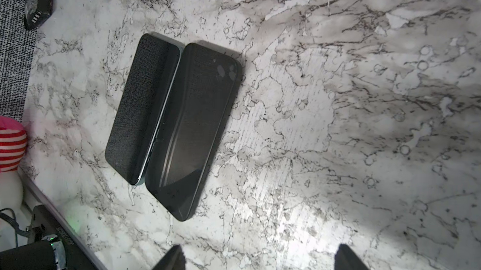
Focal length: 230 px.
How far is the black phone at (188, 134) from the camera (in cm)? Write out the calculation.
Physical size ≈ 14.6 cm
Endpoints: (164, 207), (216, 51)
Size in pixels = √((216 − 164)² + (207 − 51)²) = 164 px
Depth = focal length × physical size ÷ size in pixels = 230 × 14.6 ÷ 164 = 20.5 cm
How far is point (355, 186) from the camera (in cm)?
14.6
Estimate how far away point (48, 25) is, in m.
0.39
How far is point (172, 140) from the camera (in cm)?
21.9
